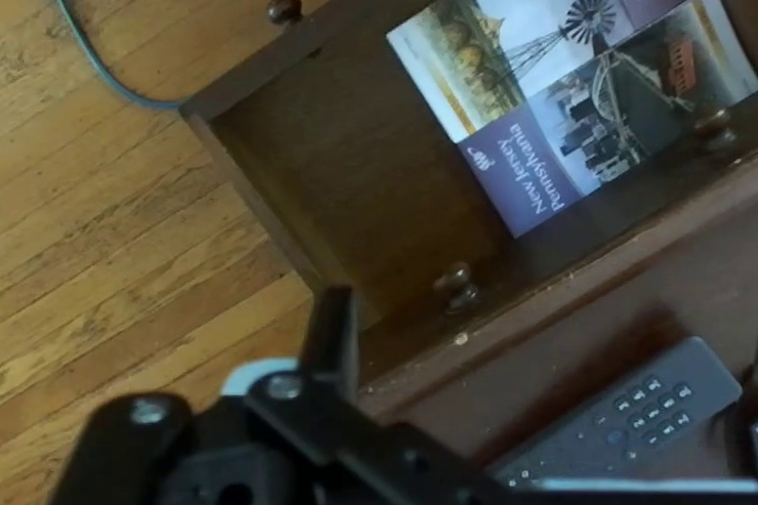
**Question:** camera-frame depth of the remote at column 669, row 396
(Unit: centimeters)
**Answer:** Around 39.0 cm.

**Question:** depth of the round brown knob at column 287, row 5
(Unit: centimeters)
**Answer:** Around 52.3 cm.

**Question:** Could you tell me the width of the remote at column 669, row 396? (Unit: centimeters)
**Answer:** Around 4.4 cm, I'd say.

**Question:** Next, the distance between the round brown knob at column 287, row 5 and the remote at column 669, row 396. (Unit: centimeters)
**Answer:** It comes to 35.4 cm.

